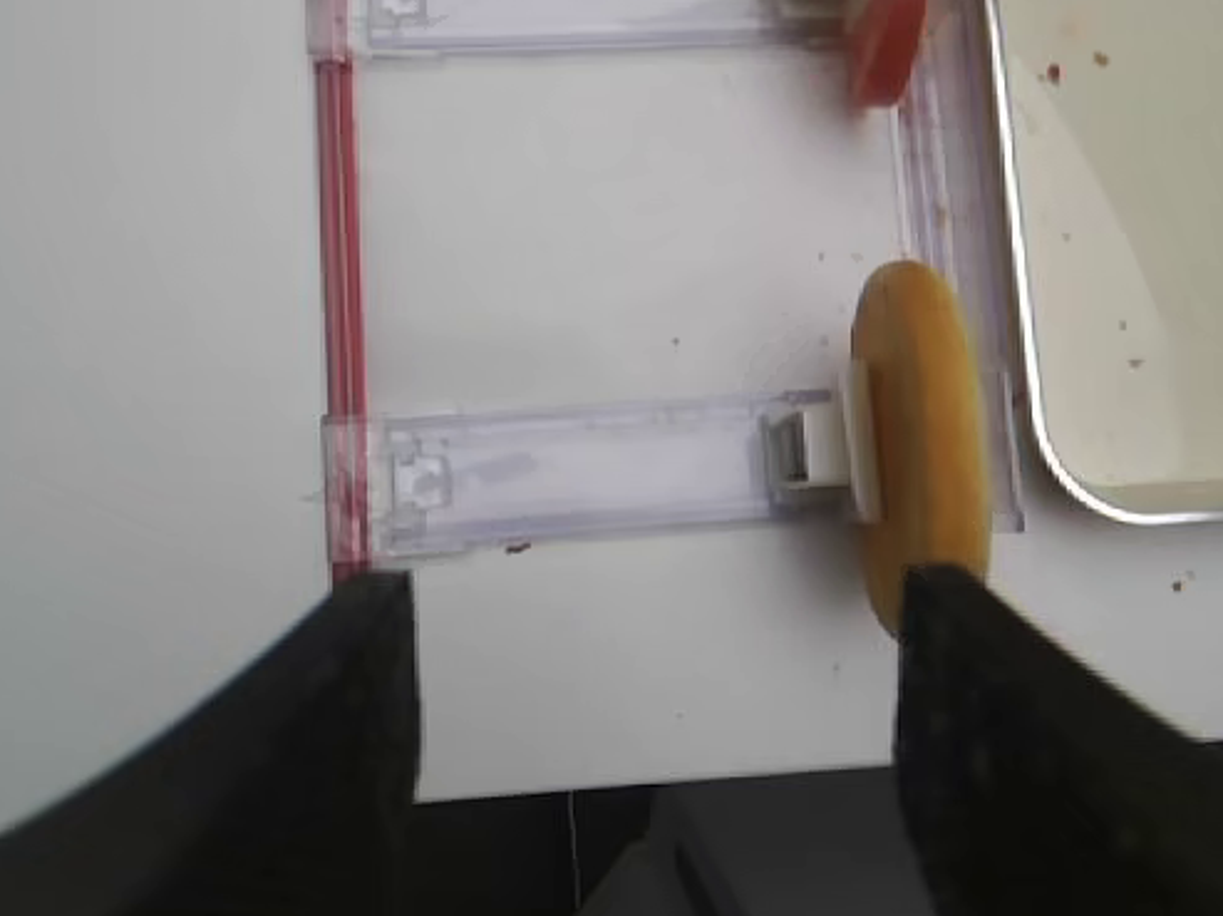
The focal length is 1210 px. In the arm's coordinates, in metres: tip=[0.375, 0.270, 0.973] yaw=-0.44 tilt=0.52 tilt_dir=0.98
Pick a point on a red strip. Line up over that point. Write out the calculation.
Red strip: pixel (348, 351)
Spot straight below the gripper: (583, 586)
Gap right in the image ≈ -0.064 m
Gap up in the image ≈ 0.064 m
Image right, in the arm's axes = (cos(yaw), sin(yaw)) = (cos(-0.44), sin(-0.44)) = (0.905, -0.426)
Image up, in the arm's axes = (-sin(yaw), cos(yaw)) = (0.426, 0.905)
Move = gap right * image right + gap up * image up = -0.064 * (0.905, -0.426) + 0.064 * (0.426, 0.905) = (-0.031, 0.085) m
New position = tip + move = (0.375, 0.270) + (-0.031, 0.085) = (0.344, 0.355) m
Distance to move = sqrt((-0.031)^2 + 0.085^2) = 0.090 m
Lined up before moving (within 0.02 m)? 0.090 >= 0.02, so no
